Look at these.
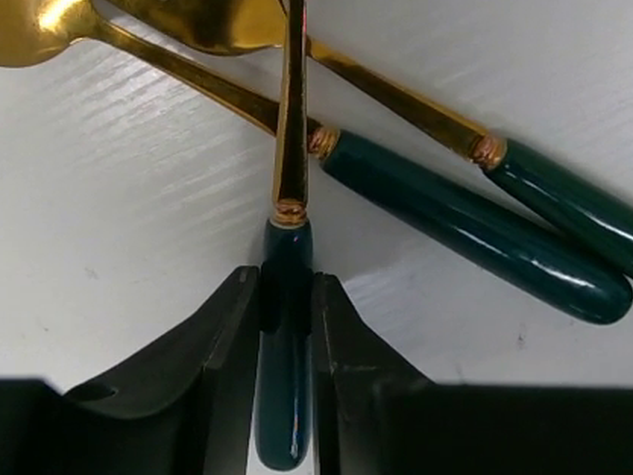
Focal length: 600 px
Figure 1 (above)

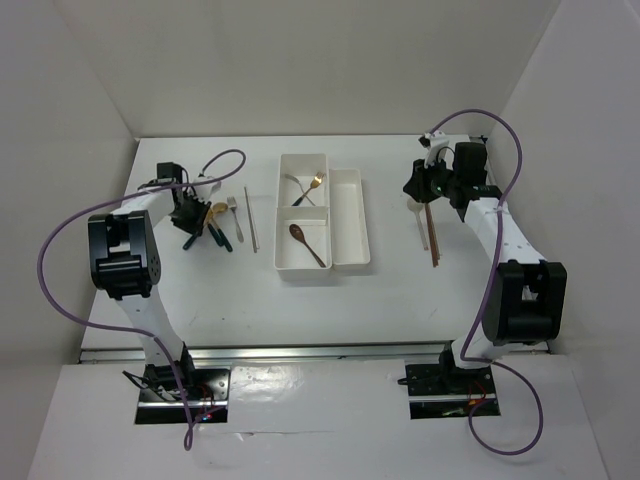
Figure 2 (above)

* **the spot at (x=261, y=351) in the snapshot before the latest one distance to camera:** 14.5 cm
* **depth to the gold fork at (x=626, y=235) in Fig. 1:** 13.6 cm
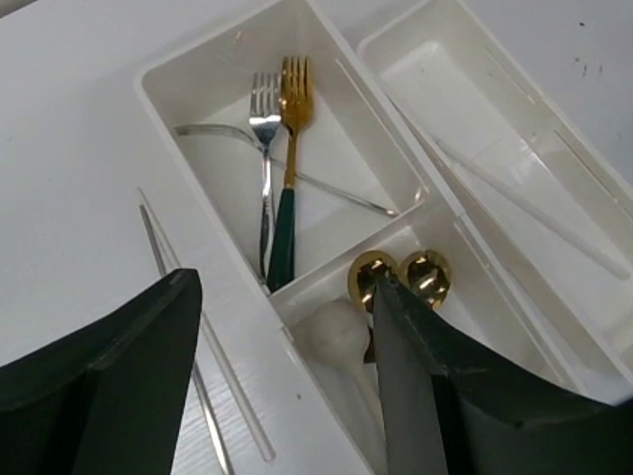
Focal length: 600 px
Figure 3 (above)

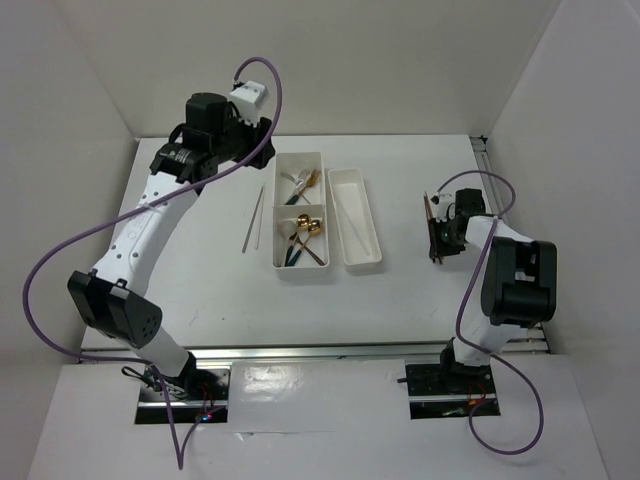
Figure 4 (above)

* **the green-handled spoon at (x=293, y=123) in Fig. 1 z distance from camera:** 12.4 cm
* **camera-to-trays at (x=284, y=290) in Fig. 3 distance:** 40.2 cm
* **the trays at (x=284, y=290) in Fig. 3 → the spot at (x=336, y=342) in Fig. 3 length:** 5.7 cm
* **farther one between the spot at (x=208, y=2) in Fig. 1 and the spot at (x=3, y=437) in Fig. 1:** the spot at (x=208, y=2) in Fig. 1
